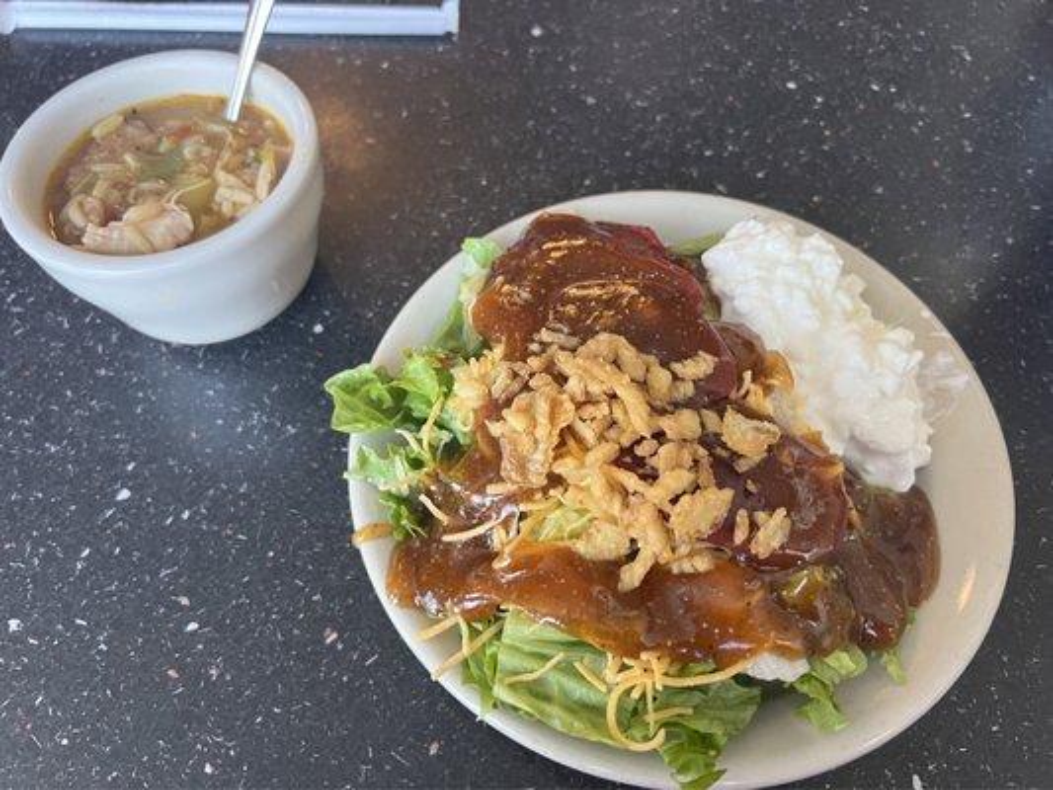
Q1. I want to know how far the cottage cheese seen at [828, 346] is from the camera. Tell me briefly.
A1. It's roughly 596 millimeters from the lens.

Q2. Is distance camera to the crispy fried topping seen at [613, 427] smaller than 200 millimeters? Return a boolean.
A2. false

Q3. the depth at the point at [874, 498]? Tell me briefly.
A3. Estimated at 586 millimeters.

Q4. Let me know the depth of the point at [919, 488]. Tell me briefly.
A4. That's 598 millimeters.

